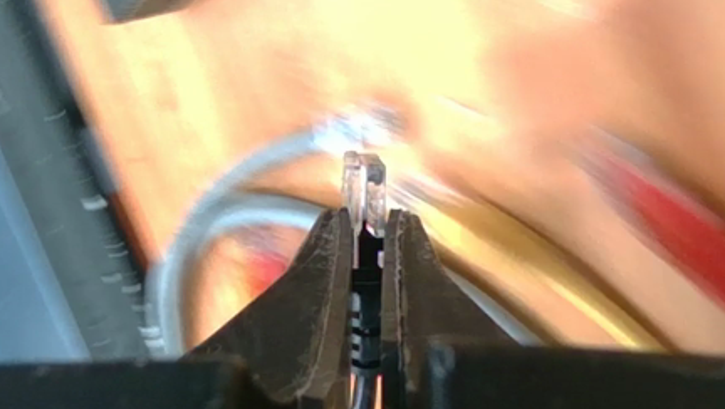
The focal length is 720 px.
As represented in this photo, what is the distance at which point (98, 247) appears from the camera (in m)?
0.388

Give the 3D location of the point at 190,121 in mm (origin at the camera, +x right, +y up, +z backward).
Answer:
(-65, 32, -272)

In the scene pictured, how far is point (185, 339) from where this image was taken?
34.0cm

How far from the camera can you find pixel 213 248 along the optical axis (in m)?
0.295

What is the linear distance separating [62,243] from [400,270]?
367mm

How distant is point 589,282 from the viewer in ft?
0.547

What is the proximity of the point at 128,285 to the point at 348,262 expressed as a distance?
0.292 m

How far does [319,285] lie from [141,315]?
0.996 ft

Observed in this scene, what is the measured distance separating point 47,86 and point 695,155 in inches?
12.67

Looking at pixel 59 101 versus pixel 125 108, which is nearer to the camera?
pixel 125 108

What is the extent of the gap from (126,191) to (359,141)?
0.567 ft

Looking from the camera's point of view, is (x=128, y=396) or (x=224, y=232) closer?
(x=128, y=396)

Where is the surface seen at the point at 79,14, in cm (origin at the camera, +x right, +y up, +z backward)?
(-12.2, 8.2, -30.6)

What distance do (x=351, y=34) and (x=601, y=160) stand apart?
7.6 centimetres

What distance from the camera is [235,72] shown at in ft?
0.781

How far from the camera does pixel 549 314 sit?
17.9cm

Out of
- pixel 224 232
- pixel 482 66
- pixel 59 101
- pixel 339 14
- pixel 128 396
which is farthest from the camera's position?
pixel 59 101

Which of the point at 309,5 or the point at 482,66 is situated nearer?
the point at 482,66

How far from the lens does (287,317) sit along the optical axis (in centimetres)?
9.1

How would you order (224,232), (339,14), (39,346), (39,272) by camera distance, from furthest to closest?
(39,346) → (39,272) → (224,232) → (339,14)

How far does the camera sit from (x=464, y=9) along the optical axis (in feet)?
0.533

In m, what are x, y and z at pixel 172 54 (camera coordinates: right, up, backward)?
(-0.070, 0.055, -0.263)

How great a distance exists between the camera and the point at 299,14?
203mm
